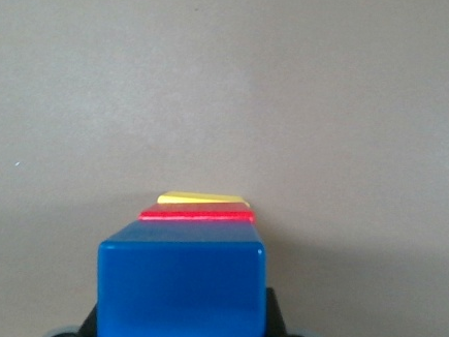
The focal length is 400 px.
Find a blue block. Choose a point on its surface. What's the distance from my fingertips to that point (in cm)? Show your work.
Where the fingertips would meet: at (193, 309), depth ≈ 16.4 cm
Blue block: at (181, 285), depth ≈ 11.6 cm
Ahead = object depth - fingertip depth = 11.6 - 16.4 = -4.8 cm
Right of the fingertips ≈ 0.0 cm
Down from the fingertips ≈ -2.4 cm
Total distance = sqrt(ahead^2 + right^2 + down^2) = sqrt((-4.8)^2 + 0.0^2 + (-2.4)^2) = 5.4 cm
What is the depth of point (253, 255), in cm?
11.6
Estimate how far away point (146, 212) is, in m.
0.184
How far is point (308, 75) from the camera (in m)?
0.267
